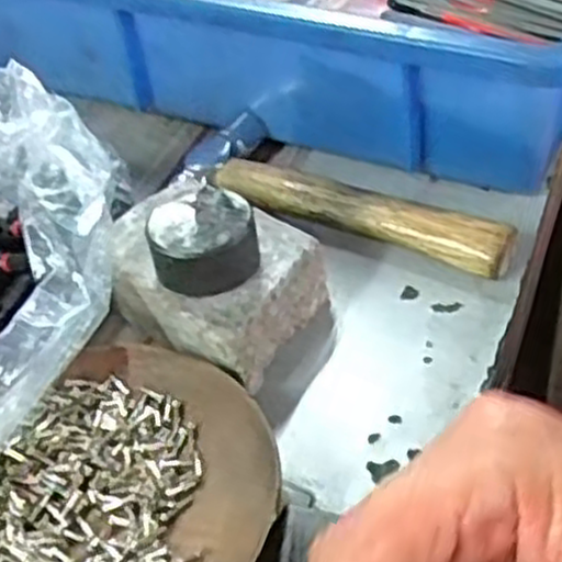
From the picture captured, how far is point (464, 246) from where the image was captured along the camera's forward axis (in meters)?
0.33

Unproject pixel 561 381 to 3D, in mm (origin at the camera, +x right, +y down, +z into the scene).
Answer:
(377, 135, 1167)

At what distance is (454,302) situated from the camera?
0.33 metres

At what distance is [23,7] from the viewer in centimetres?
43.0

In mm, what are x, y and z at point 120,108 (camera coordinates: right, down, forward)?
(-84, -90, 450)

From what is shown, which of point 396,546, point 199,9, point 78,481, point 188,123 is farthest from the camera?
point 188,123

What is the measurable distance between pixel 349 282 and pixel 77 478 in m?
0.13

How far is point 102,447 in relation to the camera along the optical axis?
281 mm

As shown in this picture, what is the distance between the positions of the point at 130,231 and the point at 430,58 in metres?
0.13

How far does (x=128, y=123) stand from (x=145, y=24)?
0.204 ft

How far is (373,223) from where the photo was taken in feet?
1.16

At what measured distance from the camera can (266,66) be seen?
0.39m

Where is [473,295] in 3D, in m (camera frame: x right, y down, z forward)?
(0.074, 0.006, 0.333)

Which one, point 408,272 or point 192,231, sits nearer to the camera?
point 192,231

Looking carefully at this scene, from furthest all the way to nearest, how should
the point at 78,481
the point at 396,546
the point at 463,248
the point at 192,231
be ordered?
the point at 463,248
the point at 192,231
the point at 78,481
the point at 396,546

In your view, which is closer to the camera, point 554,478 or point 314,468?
point 554,478

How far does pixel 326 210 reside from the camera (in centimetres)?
36.1

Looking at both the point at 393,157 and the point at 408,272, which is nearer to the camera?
the point at 408,272

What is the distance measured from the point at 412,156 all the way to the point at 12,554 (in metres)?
0.23

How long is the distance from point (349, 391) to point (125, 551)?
9.3 centimetres

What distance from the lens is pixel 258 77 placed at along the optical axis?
0.39 m

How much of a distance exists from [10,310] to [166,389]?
2.70 inches

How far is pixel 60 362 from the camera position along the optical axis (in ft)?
0.94
